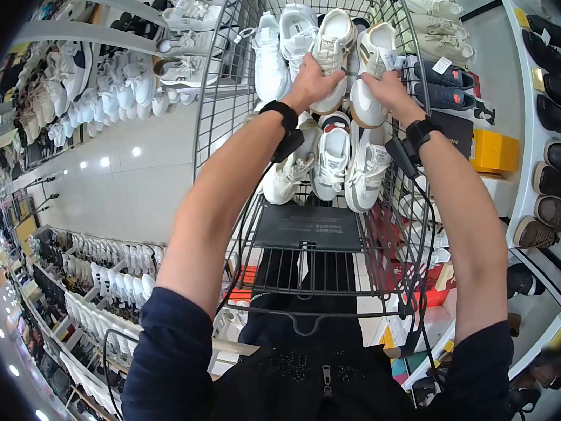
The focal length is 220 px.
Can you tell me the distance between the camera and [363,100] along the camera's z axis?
0.377 metres

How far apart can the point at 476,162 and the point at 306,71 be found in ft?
2.543

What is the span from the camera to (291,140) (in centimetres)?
34.7

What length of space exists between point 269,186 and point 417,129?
0.422m

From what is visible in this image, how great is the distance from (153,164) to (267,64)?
1.332 m

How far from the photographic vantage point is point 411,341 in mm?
343

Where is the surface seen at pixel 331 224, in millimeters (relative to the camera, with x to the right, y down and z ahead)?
(133, 38, 553)

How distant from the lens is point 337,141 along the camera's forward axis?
1.709ft

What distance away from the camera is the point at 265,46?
0.450 metres

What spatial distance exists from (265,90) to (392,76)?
34.0 centimetres

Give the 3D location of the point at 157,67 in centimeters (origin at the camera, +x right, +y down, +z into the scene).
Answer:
(-46.3, -52.0, 56.8)

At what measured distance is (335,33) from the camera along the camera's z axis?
32.8cm

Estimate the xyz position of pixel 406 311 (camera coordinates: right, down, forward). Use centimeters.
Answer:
(25.6, 21.0, 35.4)

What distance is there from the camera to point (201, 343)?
16.2 cm

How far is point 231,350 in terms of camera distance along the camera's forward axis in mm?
377

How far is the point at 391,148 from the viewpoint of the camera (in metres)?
0.296
